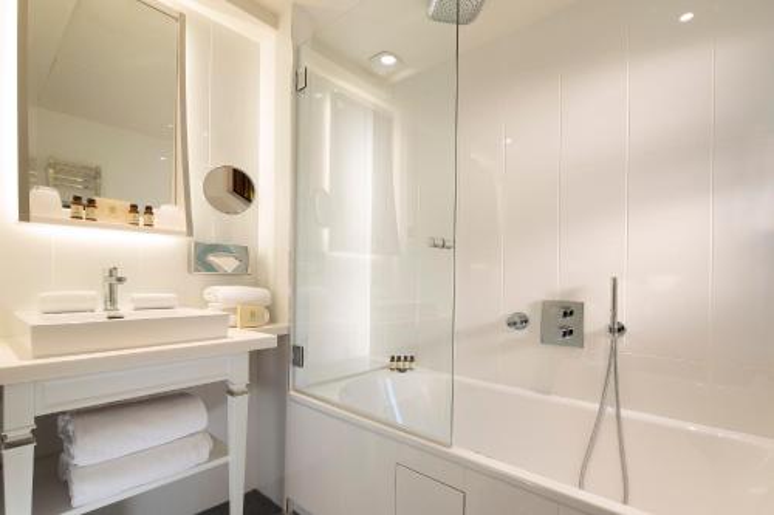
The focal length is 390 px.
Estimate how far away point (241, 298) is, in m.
1.645
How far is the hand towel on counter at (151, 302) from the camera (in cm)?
140.3
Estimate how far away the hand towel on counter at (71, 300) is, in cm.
122.9
